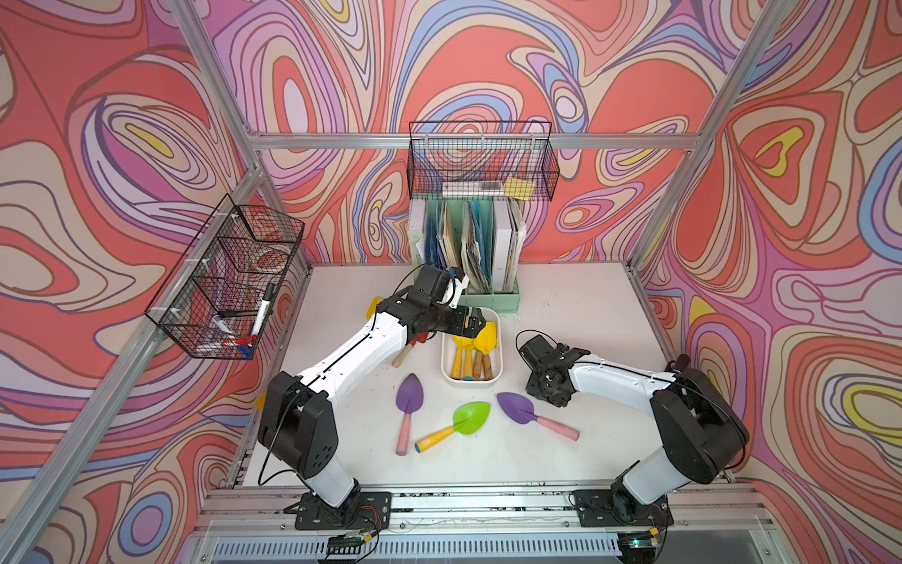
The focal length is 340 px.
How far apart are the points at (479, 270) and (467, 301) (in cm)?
10.0
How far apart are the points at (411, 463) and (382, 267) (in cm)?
68.1
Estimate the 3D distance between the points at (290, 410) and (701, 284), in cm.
101.8
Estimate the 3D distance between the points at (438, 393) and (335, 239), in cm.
63.8
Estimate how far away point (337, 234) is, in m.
1.17
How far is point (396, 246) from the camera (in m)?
1.22
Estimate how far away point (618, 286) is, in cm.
118.0
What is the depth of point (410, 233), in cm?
93.7
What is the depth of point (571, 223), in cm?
115.7
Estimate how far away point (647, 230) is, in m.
1.16
